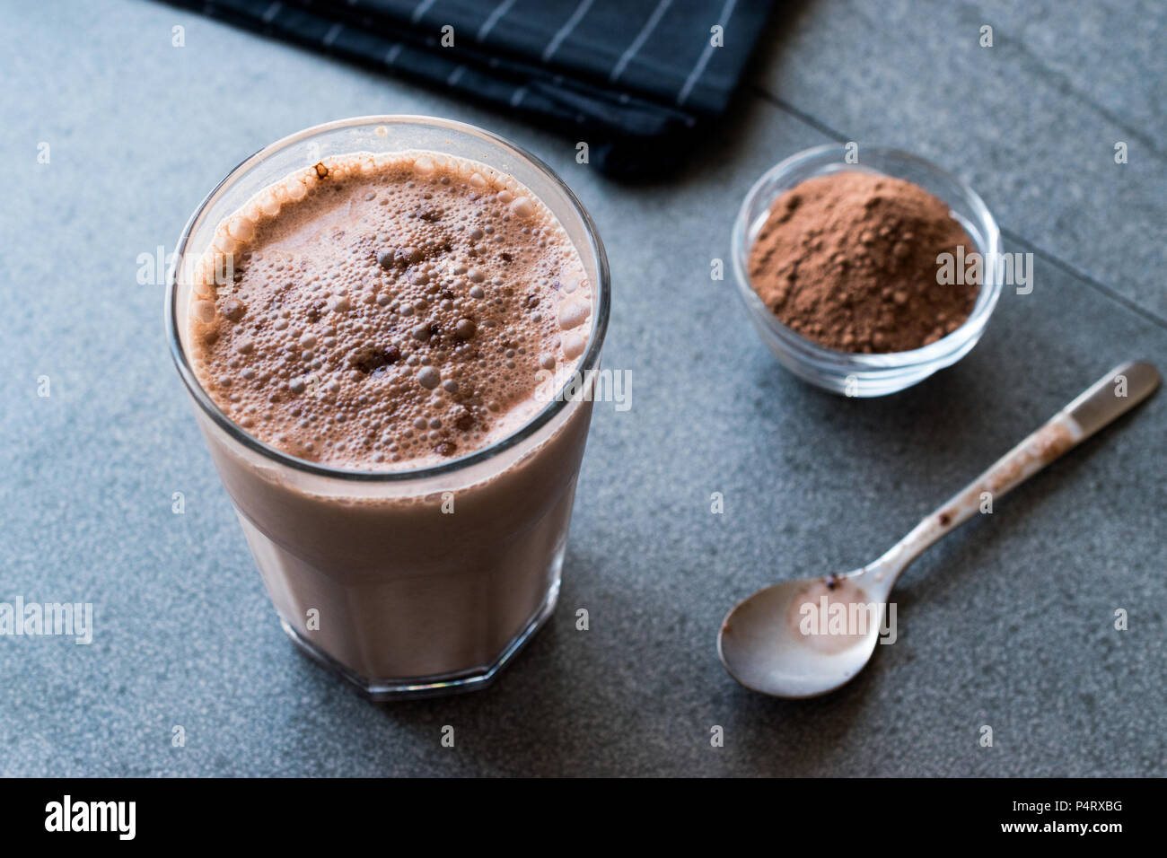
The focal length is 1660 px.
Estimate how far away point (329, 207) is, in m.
0.35
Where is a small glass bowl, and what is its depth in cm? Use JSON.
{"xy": [848, 362], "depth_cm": 42.3}
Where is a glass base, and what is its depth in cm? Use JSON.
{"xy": [430, 680], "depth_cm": 39.5}
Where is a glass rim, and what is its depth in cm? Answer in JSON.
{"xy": [389, 474], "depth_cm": 30.3}
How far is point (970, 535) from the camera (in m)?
0.42
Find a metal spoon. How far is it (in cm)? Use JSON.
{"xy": [851, 631], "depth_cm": 40.5}
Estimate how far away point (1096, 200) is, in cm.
48.2
